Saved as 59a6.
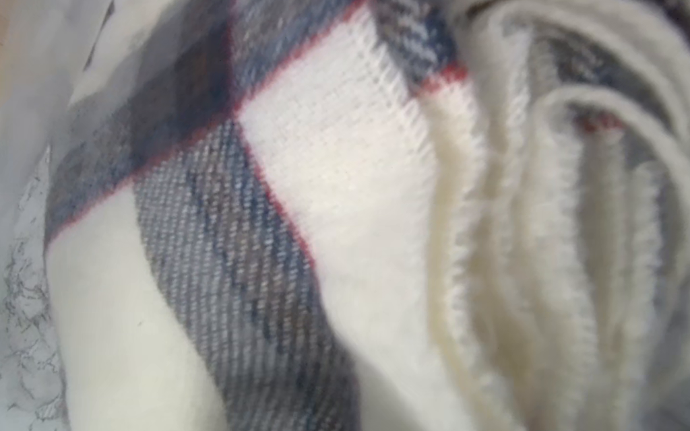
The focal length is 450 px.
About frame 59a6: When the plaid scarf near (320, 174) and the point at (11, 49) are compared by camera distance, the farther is the point at (11, 49).
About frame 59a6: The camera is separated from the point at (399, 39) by 8.4 cm.
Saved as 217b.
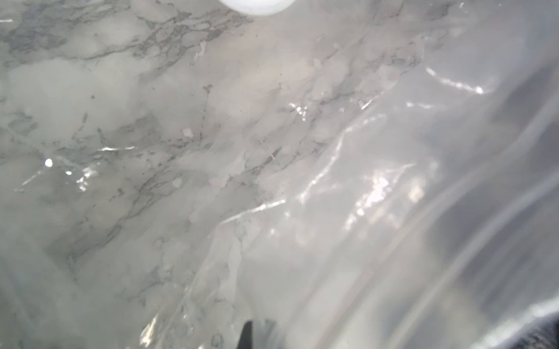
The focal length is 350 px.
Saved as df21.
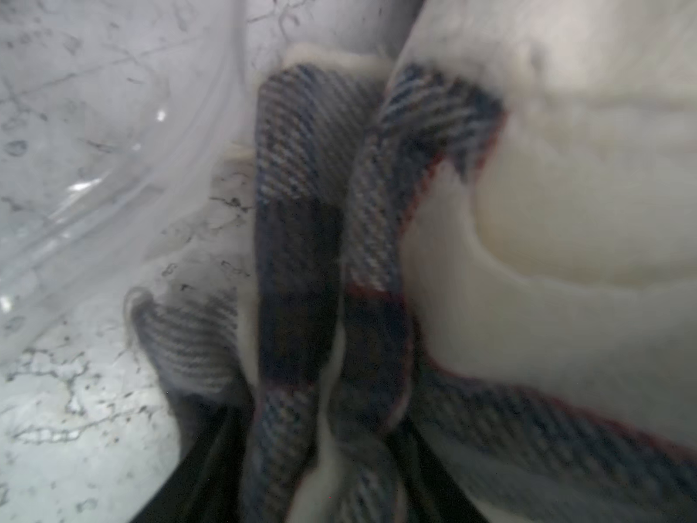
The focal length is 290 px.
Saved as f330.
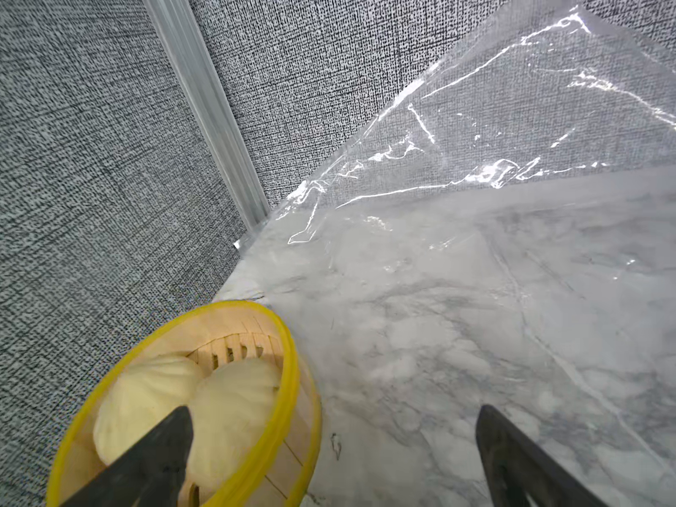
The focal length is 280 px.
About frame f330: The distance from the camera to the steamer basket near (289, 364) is 17.7 cm.
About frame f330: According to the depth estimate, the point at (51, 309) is 27.2 cm from the camera.
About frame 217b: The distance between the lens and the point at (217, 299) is 15.4 cm.
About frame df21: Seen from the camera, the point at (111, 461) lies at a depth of 8.1 cm.
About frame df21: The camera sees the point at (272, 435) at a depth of 6.9 cm.
